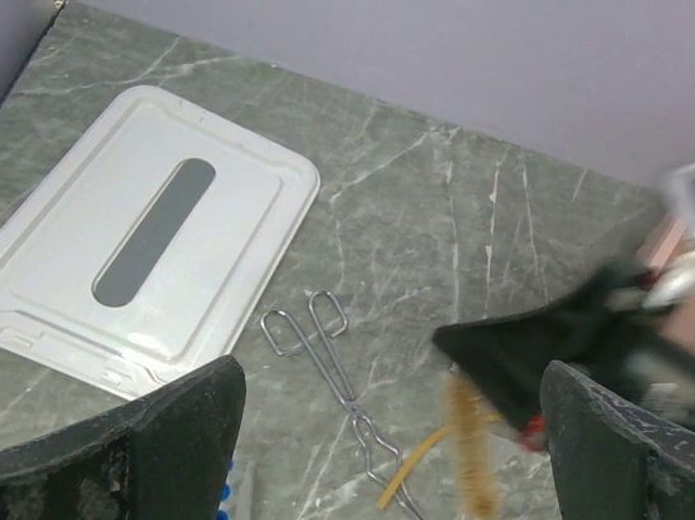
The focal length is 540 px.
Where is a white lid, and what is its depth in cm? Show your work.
Location: (113, 283)
Edge pixels: (36, 191), (252, 308)
Size in pixels = √((252 - 36)² + (308 - 191)²) = 246 px
Actual size ≈ 21.5 cm
Depth = focal length · actual size / size in pixels = 540 · 21.5 / 246 = 47.2 cm
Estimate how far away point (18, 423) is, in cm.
41.4
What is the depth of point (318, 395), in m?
0.49
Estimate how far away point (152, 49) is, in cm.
58.0
